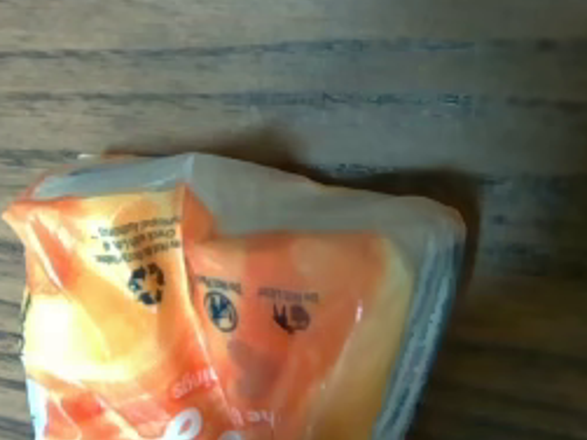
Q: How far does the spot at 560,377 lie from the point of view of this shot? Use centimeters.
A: 9.5 cm
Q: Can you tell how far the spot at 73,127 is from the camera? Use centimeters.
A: 10.8 cm
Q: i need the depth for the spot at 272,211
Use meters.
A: 0.091 m
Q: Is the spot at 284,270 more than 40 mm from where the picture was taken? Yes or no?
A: yes
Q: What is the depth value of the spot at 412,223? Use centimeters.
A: 8.3 cm
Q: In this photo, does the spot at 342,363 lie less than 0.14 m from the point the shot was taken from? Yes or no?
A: yes
